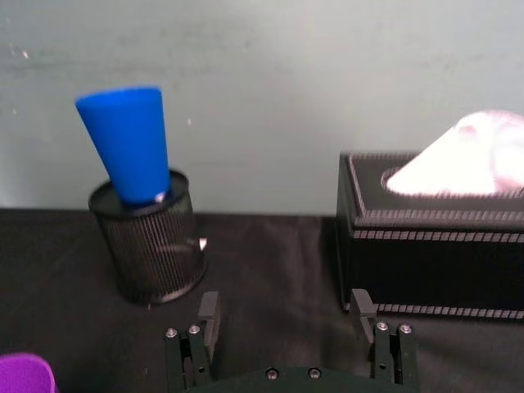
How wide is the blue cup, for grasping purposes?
I'd put it at 5 cm.
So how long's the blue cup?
It's 10 cm long.
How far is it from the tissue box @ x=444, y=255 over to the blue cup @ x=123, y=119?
They're about 24 cm apart.
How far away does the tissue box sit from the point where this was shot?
It's about 22 cm away.
